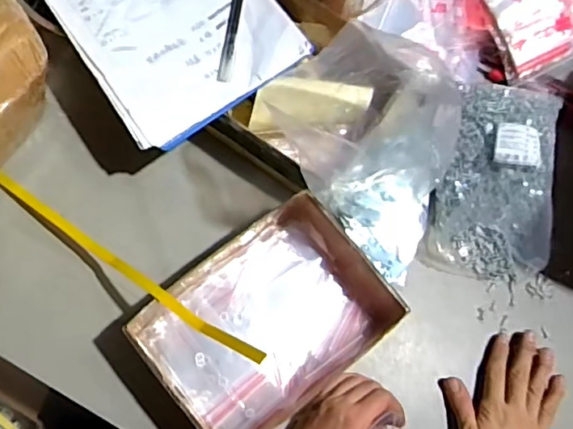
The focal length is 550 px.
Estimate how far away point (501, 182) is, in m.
0.60
